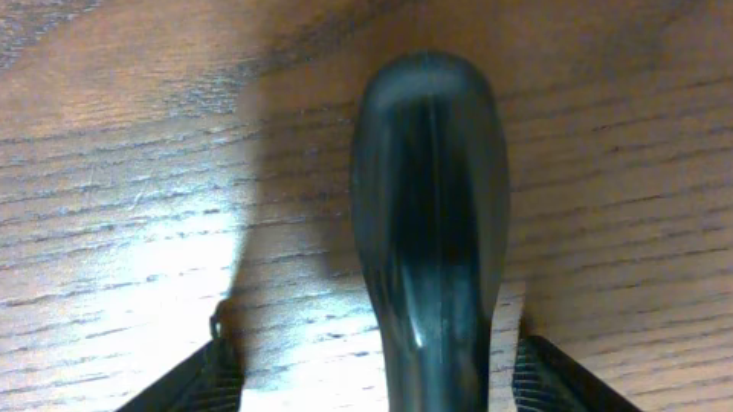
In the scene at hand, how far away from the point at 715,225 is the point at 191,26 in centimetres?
9.6

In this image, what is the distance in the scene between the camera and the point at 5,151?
8.7 cm

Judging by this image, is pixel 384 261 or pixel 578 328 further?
pixel 578 328

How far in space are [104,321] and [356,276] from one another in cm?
5.0

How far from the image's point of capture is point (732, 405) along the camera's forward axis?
98 mm

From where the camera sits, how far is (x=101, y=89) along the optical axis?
0.082 meters

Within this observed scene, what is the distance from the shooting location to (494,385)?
9.8 cm

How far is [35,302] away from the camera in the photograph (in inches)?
3.77

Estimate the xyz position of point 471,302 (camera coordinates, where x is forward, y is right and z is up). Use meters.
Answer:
(0.073, 0.015, -0.014)

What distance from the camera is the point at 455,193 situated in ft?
0.228

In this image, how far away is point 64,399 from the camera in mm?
103

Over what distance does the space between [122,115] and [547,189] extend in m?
0.074

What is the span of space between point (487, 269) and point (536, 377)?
21 mm

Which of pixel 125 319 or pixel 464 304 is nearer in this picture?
pixel 464 304

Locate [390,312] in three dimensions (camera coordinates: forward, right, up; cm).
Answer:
(7.6, 0.4, -1.6)

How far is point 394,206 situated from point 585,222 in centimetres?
3.8

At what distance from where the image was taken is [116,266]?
3.65 inches

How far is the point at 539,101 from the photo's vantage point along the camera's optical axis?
0.081 meters

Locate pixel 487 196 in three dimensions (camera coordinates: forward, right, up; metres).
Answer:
(0.073, 0.018, 0.001)
